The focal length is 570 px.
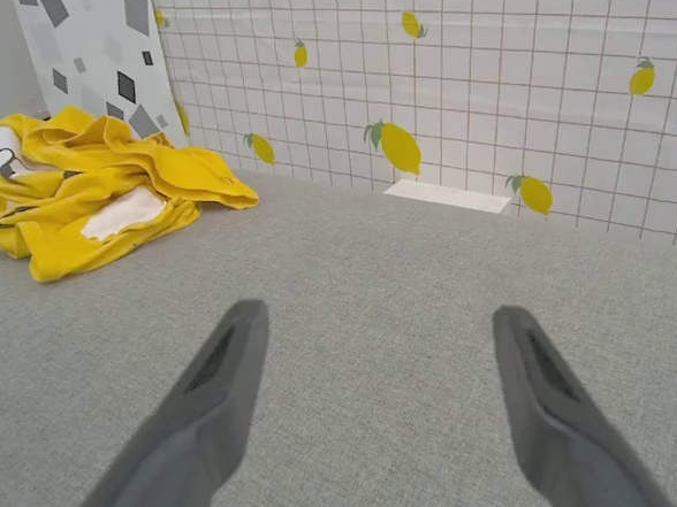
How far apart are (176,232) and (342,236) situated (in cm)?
13.0

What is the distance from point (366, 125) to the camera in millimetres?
1066

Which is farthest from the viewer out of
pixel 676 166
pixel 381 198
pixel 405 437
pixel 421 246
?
pixel 676 166

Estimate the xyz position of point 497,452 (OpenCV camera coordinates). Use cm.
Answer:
(6.7, 8.3, 23.2)

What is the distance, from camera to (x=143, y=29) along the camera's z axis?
4.122 ft

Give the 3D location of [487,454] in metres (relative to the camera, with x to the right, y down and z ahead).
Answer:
(0.062, 0.084, 0.232)

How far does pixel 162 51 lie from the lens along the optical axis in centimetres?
125.6

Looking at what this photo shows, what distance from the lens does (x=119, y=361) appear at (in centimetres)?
31.3

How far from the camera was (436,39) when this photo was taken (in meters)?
0.911

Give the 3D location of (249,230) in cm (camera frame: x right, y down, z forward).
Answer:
(-6.7, -1.7, 43.6)

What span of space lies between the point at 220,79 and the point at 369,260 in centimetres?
94.1

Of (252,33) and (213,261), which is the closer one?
(213,261)

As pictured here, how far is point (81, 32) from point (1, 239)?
1.137 meters

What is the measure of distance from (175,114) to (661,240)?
103.9cm

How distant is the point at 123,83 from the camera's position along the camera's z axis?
1.379m

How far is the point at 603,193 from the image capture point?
877mm

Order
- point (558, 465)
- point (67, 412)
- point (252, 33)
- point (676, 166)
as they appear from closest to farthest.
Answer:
point (558, 465), point (67, 412), point (676, 166), point (252, 33)

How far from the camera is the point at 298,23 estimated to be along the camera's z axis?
103.9 cm

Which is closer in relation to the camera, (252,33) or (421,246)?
(421,246)

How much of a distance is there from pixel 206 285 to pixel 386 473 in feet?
0.609

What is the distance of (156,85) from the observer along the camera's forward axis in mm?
1318

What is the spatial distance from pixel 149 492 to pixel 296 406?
0.666 feet

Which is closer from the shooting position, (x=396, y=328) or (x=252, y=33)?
(x=396, y=328)
